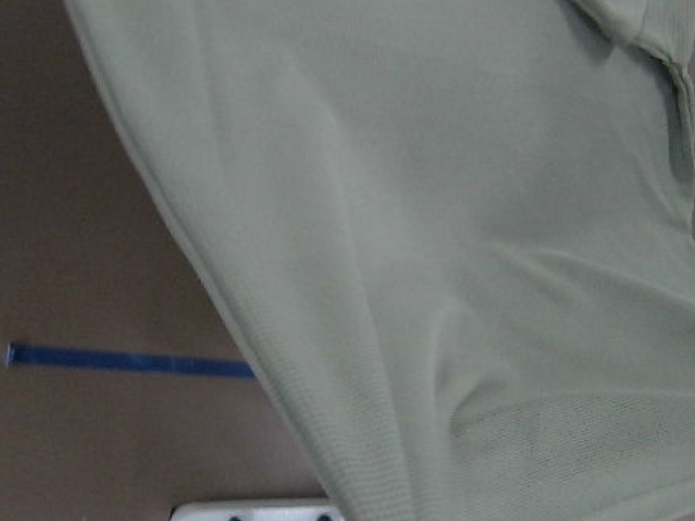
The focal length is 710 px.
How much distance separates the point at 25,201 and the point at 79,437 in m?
0.131

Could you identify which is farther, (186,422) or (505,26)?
(505,26)

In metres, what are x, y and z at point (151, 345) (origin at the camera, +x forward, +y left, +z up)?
(0.409, 0.112, -0.049)

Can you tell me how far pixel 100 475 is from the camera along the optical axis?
39.7cm

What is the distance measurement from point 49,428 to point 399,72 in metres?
0.290

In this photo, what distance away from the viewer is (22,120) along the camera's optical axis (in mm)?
374

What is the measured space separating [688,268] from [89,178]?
0.449 meters

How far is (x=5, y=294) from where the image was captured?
378mm

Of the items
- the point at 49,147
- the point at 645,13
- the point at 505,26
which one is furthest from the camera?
the point at 645,13

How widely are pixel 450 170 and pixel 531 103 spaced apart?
85 millimetres

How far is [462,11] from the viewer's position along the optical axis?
1.535 feet

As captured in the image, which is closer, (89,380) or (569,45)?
(89,380)

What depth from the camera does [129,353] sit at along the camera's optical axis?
40.4 cm

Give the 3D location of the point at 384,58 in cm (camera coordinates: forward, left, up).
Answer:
(44.2, -2.3, 12.4)

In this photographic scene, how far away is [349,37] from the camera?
1.414ft

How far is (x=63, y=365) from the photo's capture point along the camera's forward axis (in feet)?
1.275

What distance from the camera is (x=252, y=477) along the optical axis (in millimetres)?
428

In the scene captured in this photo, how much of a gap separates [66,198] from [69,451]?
5.43 inches

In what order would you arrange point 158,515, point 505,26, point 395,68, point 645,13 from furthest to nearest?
point 645,13 > point 505,26 > point 395,68 > point 158,515

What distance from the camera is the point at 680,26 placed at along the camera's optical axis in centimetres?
55.4

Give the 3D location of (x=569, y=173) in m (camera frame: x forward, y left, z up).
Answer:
(0.507, -0.158, 0.062)

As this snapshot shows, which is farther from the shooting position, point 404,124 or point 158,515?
point 404,124

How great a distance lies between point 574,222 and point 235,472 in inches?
11.33
